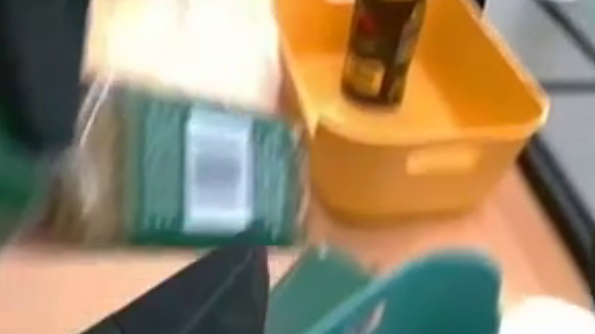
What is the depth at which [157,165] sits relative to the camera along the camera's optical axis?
0.17 metres

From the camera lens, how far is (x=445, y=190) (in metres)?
0.41

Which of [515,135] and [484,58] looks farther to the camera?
[484,58]

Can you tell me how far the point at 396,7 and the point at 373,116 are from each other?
88 mm

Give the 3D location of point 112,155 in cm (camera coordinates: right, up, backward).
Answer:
(-4.2, 0.3, -15.6)

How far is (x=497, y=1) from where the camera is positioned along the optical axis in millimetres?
2648

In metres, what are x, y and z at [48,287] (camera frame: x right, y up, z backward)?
(-0.131, -0.064, -0.368)

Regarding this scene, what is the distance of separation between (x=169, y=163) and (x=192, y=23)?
0.44 meters

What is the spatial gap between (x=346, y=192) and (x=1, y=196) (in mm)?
277

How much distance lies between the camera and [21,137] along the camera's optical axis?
140 mm

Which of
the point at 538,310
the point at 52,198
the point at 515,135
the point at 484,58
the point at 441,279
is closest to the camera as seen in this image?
the point at 52,198

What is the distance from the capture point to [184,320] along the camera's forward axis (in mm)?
77

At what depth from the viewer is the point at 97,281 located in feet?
1.23

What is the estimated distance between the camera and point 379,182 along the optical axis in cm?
38.9

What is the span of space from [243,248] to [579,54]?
258.2cm

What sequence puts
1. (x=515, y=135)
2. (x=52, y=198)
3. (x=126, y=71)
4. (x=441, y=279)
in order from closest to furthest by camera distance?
(x=52, y=198), (x=441, y=279), (x=515, y=135), (x=126, y=71)

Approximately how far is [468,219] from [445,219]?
0.053 ft

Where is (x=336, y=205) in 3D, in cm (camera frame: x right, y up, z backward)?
(2.6, -2.4, -41.8)

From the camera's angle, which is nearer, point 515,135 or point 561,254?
point 515,135

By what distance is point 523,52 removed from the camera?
2366 mm

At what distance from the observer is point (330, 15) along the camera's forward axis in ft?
1.74

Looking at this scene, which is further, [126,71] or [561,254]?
[126,71]

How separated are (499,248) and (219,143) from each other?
289 mm
